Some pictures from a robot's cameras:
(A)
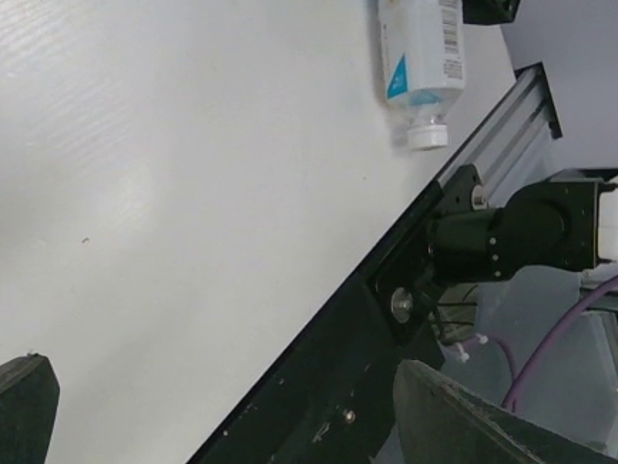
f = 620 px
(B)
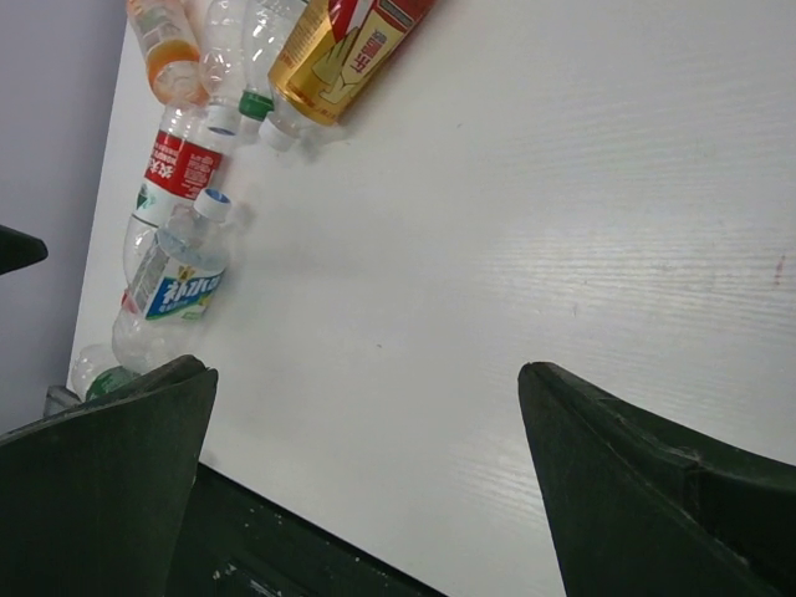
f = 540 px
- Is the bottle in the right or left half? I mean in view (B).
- left
